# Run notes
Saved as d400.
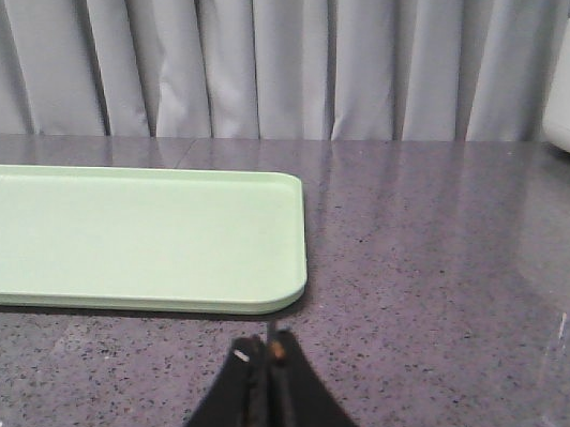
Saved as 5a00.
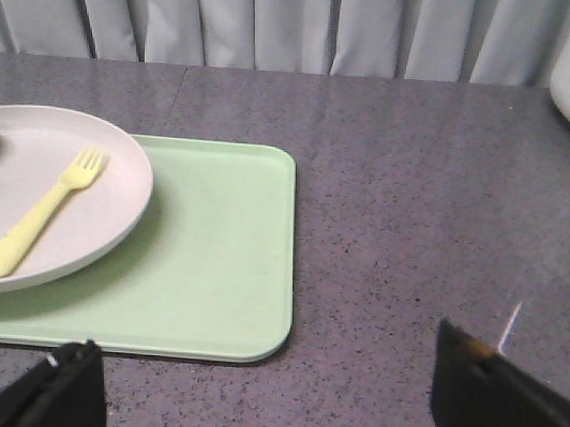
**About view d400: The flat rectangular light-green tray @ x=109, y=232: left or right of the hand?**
left

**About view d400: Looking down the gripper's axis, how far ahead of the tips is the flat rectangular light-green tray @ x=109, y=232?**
0.294 m

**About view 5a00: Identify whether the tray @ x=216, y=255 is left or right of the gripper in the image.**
left

